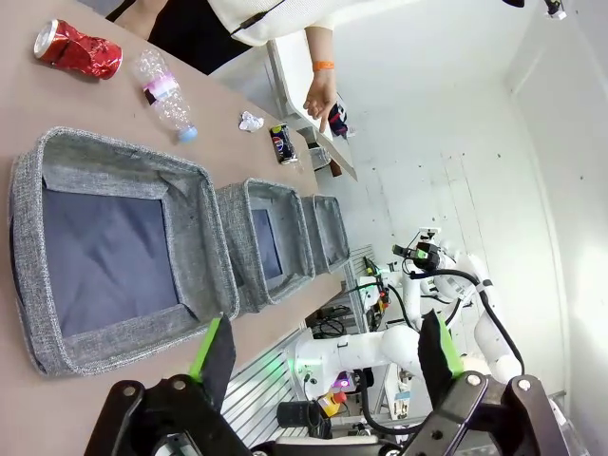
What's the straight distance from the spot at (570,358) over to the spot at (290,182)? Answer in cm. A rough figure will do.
around 407 cm
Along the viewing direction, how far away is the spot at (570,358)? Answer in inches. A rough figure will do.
around 119 in
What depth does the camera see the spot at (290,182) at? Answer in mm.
around 1012 mm
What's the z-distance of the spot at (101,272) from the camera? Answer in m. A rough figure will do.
around 0.35 m
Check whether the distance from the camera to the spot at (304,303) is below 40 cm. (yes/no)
no
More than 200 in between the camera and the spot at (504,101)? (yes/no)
no
